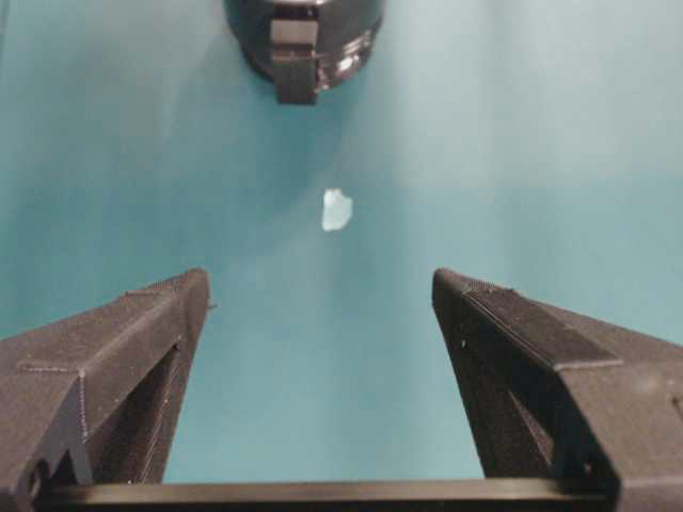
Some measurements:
- Find the distance between the scrap at (337, 210) and pixel (555, 388). [cm] Number only.
= 19.6
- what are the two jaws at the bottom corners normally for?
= Gripping and holding things
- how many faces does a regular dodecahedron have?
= A regular dodecahedron has 12 faces.
- Under 10 cm from the camera, the scrap at (337, 210)?
= no
- I need to know: is pixel (69, 143) over 20 cm from the camera?
= yes
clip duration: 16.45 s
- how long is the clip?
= 16.45 s
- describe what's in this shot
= A small pale scrap lies on a teal surface between two dark gripper fingers, with a rounded black object at the top edge.
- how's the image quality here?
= It's a bit soft and low-res, but clear enough to make things out.
